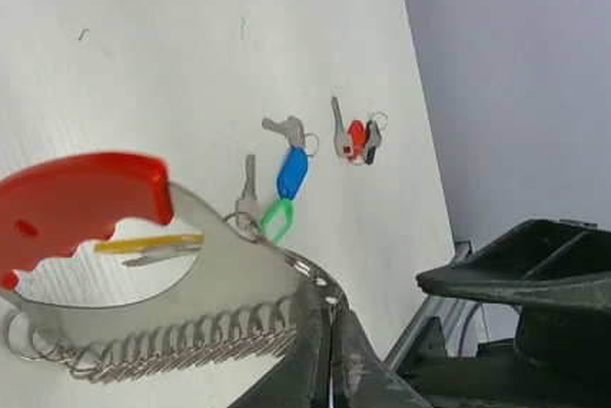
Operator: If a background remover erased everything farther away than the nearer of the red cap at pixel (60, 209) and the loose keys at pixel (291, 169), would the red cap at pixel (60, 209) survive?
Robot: yes
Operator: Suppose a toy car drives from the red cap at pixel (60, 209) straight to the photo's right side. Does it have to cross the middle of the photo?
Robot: yes
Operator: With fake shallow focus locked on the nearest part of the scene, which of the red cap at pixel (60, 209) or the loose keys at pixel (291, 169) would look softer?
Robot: the loose keys
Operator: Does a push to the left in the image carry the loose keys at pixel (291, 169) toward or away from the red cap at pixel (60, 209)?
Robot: toward
